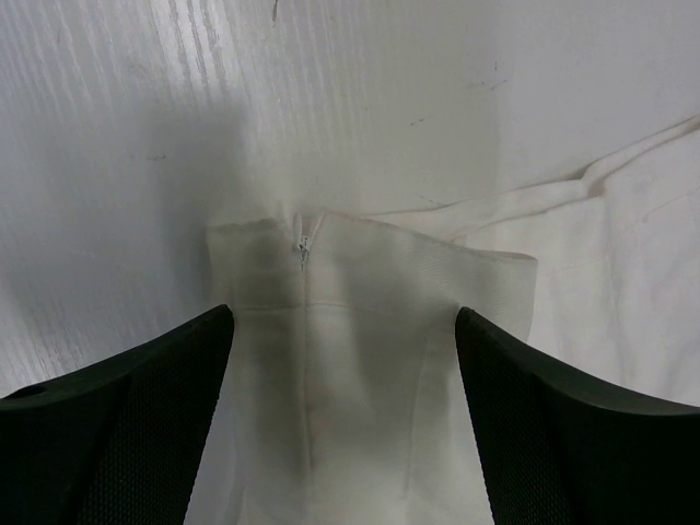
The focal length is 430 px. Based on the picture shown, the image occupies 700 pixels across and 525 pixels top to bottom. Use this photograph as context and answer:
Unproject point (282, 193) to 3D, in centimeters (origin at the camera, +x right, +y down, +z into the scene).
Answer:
(-3.0, -2.6, 16.7)

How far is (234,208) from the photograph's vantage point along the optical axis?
0.533ft

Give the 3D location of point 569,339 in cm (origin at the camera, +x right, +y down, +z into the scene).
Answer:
(12.3, 4.7, 25.1)

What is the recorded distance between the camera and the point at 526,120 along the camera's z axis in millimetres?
198

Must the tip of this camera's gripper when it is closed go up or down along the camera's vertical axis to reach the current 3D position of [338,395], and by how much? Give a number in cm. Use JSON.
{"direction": "down", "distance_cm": 3.3}

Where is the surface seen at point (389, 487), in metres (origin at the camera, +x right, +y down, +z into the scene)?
(0.013, 0.096, 0.179)

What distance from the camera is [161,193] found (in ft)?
0.499

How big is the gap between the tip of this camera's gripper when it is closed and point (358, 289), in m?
0.016

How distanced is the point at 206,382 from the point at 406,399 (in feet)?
0.266

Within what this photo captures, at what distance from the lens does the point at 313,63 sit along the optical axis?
0.158m

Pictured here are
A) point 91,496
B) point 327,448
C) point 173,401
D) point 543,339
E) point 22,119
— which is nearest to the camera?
point 91,496

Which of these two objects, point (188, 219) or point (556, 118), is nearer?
point (188, 219)

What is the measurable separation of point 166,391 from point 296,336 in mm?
66

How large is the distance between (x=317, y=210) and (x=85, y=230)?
8.3 cm

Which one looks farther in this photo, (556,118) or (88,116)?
(556,118)

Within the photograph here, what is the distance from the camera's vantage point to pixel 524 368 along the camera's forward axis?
0.090 metres

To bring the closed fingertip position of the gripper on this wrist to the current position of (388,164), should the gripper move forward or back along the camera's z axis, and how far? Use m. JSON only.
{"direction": "forward", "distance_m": 0.031}

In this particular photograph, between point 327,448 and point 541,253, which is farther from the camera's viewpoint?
point 541,253

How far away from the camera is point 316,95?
16.2cm

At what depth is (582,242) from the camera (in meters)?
0.231

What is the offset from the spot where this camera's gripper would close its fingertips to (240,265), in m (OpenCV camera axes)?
(-0.039, -0.017, 0.012)

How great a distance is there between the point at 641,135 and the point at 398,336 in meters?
0.178

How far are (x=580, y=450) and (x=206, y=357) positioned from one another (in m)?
0.096

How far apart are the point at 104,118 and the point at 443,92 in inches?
5.03

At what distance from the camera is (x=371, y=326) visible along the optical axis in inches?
6.43

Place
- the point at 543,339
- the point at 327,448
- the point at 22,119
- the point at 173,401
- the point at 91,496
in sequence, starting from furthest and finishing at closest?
the point at 543,339, the point at 327,448, the point at 22,119, the point at 173,401, the point at 91,496

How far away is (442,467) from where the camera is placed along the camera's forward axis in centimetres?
17.7
